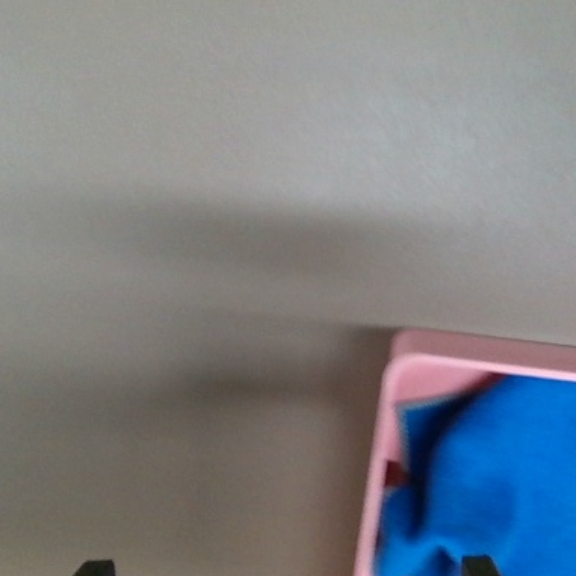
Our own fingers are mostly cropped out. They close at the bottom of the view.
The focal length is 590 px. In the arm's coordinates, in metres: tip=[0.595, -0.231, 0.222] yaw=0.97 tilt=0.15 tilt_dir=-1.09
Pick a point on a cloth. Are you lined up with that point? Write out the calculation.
Cloth: at (508, 487)
Going straight down, the gripper lands at: (334, 357)
Gap right in the image ≈ 0.110 m
Gap up in the image ≈ -0.075 m
Image right, in the arm's axes = (cos(yaw), sin(yaw)) = (cos(0.97), sin(0.97)) = (0.565, 0.825)
Image up, in the arm's axes = (-sin(yaw), cos(yaw)) = (-0.825, 0.565)
Move = gap right × image right + gap up × image up = 0.110 × (0.565, 0.825) + (-0.075) × (-0.825, 0.565) = (0.124, 0.048) m
Target = tip + move = (0.595, -0.231) + (0.124, 0.048) = (0.719, -0.183) m
Length of the move = √(0.124² + 0.048²) = 0.133 m
Lined up (within 0.02 m)? 0.133 ≥ 0.02, so no
